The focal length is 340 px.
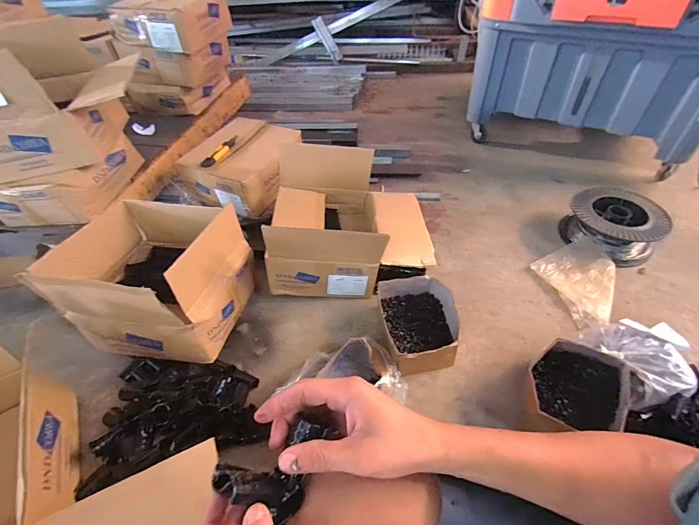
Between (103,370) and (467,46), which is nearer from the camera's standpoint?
(103,370)

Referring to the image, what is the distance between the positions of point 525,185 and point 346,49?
1.622 m

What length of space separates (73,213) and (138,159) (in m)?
0.288

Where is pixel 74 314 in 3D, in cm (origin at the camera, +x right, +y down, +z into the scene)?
(-61.2, 11.5, 76.5)

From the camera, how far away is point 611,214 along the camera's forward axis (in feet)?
3.230

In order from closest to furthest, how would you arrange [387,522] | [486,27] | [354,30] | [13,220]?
[387,522], [13,220], [486,27], [354,30]

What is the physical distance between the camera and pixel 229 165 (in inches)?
41.66

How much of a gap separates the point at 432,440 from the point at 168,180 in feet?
3.876

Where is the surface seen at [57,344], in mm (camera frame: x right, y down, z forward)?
(-821, 231, 967)

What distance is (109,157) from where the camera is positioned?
1.001m

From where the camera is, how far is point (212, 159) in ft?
3.512

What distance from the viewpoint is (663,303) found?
2.848 feet

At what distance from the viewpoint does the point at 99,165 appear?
0.962m

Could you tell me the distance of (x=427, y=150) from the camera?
142.0cm

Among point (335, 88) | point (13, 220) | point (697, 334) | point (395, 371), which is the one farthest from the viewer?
point (335, 88)

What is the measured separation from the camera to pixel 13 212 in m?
0.957

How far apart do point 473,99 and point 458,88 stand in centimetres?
50.3

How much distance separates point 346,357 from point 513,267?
1.807ft

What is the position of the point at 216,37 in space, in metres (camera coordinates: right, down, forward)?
(-0.529, -0.895, 1.370)

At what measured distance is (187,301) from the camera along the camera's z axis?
683 millimetres

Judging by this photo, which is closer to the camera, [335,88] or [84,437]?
[84,437]

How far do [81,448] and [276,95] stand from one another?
1.925 metres

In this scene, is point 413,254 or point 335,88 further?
point 335,88
